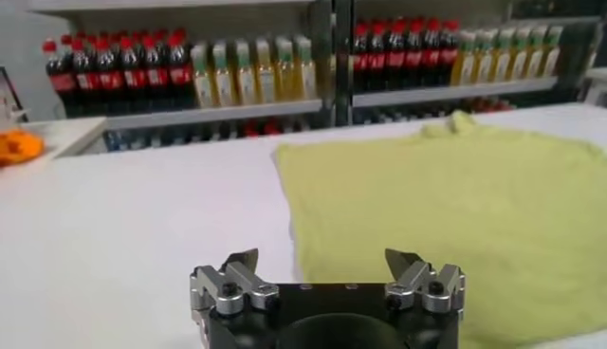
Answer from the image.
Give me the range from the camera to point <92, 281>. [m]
0.305

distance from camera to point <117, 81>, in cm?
99.1

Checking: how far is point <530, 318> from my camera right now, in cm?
24.5

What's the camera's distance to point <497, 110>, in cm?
132.8

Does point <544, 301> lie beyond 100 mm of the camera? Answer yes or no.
yes

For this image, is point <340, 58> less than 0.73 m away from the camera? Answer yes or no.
no

